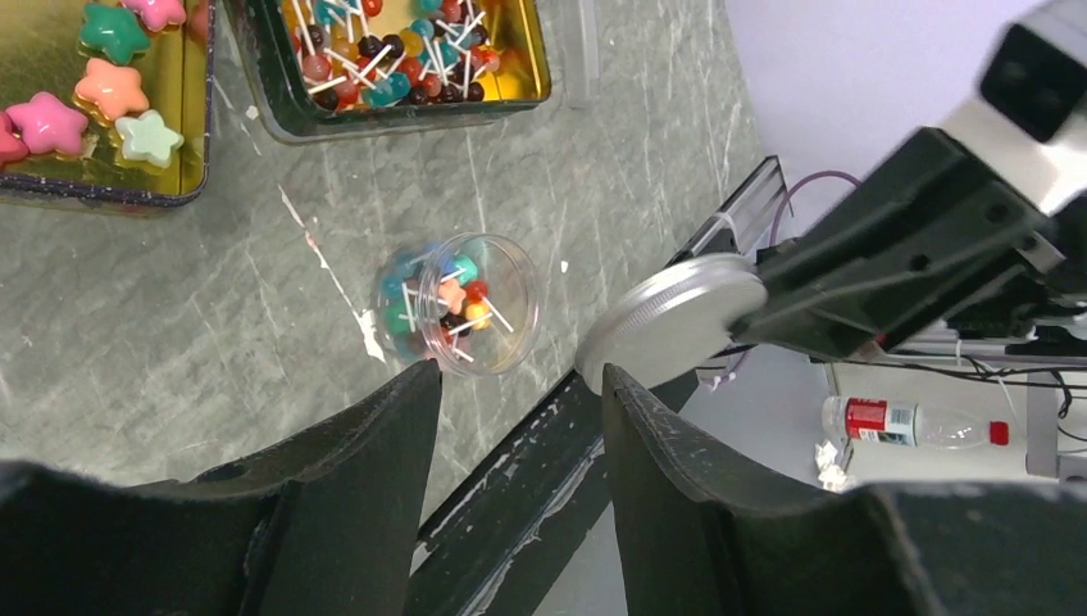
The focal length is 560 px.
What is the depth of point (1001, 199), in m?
0.22
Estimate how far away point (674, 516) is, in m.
0.07
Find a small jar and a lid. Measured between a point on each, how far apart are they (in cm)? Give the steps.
Small jar: at (458, 285), depth ~ 34.8 cm
Lid: at (662, 330), depth ~ 21.4 cm
Gap across the image ~ 10.2 cm
Depth gap = 34.8 - 21.4 = 13.4 cm
Distance = sqrt(gap across the image**2 + depth gap**2) = sqrt(10.2**2 + 13.4**2) = 16.8 cm
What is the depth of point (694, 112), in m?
0.60
